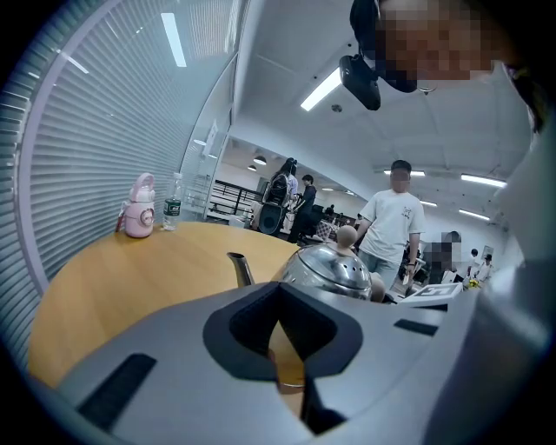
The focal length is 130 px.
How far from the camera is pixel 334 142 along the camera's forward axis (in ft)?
12.007

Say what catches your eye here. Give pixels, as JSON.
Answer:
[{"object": "kettle", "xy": [330, 270]}]

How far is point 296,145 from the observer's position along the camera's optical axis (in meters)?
3.362

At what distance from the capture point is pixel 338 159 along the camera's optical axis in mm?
3897

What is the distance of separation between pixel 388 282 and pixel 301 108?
4.066m

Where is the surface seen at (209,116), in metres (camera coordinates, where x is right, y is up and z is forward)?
(-0.741, 1.130, 1.098)

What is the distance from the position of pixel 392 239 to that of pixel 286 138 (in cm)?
342.2

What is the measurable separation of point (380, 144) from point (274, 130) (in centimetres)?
322.9

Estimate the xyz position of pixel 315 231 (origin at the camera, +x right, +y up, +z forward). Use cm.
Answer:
(96.1, -28.3, 331.3)

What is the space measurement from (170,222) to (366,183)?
233.43 inches

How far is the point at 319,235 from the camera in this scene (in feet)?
10.695

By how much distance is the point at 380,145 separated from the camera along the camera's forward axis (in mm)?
3108

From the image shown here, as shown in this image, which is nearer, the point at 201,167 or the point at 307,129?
the point at 201,167

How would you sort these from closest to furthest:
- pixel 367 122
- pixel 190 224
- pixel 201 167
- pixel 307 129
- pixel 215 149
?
1. pixel 190 224
2. pixel 201 167
3. pixel 215 149
4. pixel 367 122
5. pixel 307 129

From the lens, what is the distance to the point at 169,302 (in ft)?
0.611

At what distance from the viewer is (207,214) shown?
313.3 centimetres

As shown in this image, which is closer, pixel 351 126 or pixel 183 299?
pixel 183 299

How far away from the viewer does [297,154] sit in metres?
3.439
